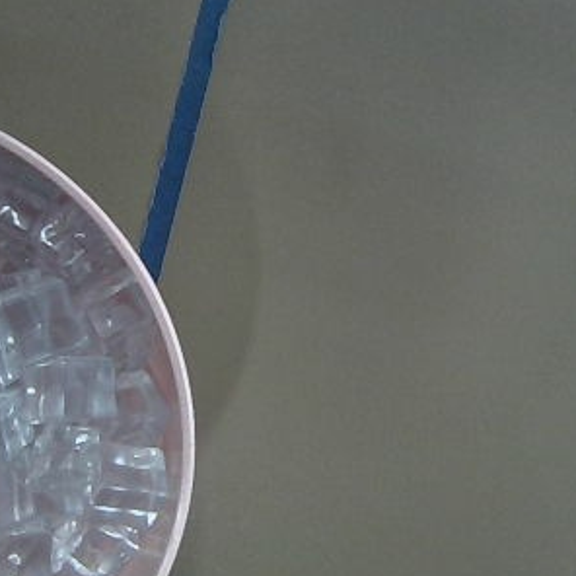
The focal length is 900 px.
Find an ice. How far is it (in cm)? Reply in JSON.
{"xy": [65, 388], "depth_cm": 29.6}
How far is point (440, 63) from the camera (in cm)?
34.9
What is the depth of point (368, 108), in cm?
35.0
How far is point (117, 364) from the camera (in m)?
0.291
